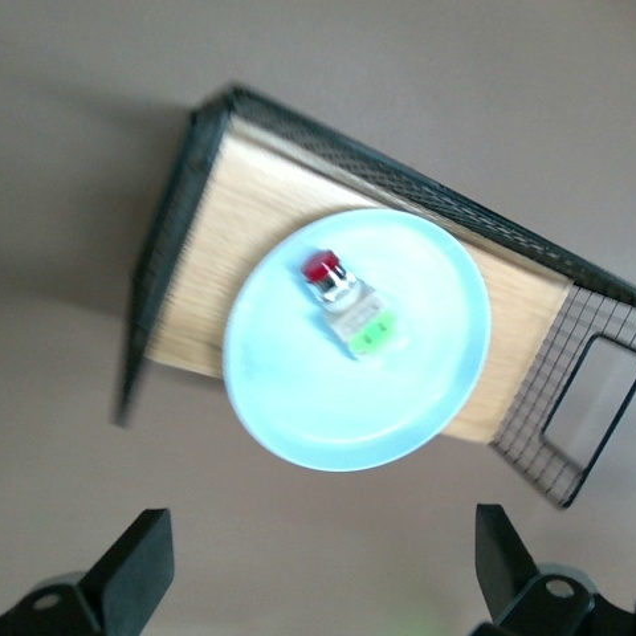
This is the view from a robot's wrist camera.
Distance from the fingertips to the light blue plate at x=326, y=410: 0.200m.
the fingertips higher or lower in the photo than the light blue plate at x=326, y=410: Lower.
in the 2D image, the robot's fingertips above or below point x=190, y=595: Above.
